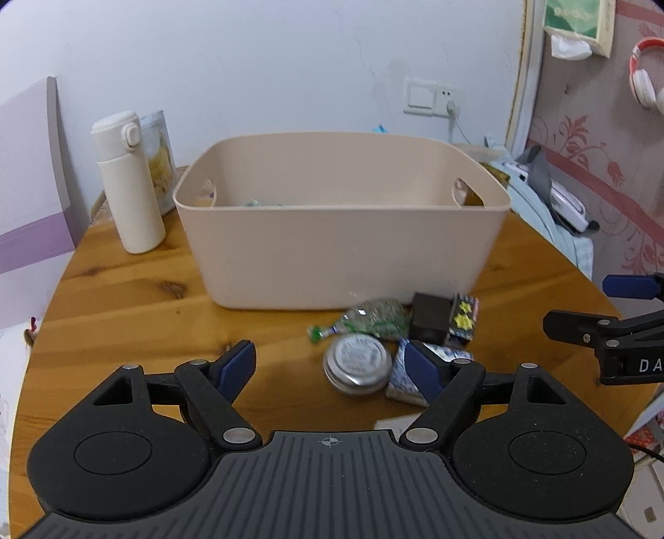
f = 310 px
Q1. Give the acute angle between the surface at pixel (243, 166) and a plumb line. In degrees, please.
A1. 7

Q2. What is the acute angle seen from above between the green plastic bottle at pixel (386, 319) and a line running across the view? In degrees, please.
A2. 2

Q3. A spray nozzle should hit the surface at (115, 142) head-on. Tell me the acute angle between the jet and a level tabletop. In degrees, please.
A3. 2

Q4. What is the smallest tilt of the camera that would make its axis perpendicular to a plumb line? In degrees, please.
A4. 40

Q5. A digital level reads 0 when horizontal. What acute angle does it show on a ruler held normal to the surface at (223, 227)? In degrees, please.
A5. 6

